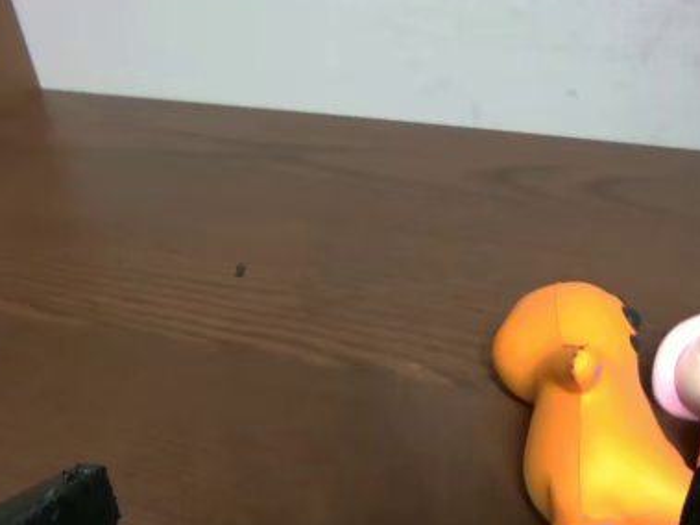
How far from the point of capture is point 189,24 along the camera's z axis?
2.055 feet

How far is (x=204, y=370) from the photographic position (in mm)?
336

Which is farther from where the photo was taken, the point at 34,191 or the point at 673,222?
the point at 34,191

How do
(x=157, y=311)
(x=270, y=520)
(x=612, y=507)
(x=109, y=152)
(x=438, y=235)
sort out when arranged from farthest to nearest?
(x=109, y=152) → (x=438, y=235) → (x=157, y=311) → (x=270, y=520) → (x=612, y=507)

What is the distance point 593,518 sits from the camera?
21.1 centimetres

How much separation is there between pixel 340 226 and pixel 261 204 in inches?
2.91

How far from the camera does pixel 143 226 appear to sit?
462 millimetres

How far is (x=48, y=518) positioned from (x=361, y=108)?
577 millimetres

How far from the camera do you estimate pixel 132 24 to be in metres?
0.64

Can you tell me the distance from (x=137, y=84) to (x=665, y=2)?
0.53 meters

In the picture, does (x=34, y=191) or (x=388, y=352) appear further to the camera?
(x=34, y=191)

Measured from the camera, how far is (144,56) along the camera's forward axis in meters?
0.66

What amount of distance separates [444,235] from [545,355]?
185 millimetres

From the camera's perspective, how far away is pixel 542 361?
0.884 feet

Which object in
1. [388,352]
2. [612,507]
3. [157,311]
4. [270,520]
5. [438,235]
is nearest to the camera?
[612,507]

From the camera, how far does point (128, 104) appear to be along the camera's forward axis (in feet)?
2.21

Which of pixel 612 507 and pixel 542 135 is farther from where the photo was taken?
pixel 542 135

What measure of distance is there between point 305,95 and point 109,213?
24.8 cm

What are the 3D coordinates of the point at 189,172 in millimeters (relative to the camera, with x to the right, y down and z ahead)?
(-138, -77, 533)

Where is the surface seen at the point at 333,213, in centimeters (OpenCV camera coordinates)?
(-1.2, -3.8, 47.1)

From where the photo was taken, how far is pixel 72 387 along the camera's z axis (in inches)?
12.94

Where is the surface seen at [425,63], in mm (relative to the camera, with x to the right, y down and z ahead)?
(74, -191, 581)

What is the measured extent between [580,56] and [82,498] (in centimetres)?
55.8
